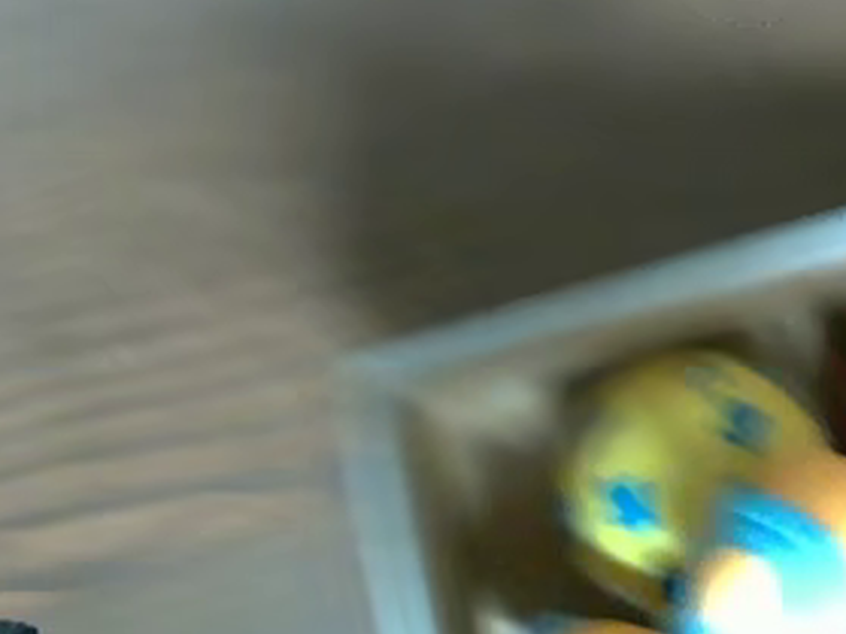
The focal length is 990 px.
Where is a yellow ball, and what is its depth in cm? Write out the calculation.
Location: (689, 432)
Endpoints: (577, 559), (751, 369)
Apparent size = √((751 - 577)² + (559 - 369)²) = 258 px
True size ≈ 6.1 cm
Depth = focal length × true size / apparent size = 990 × 6.1 / 258 = 23.4 cm
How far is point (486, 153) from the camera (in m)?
0.30
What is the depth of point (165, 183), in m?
0.31
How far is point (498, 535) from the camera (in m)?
0.28
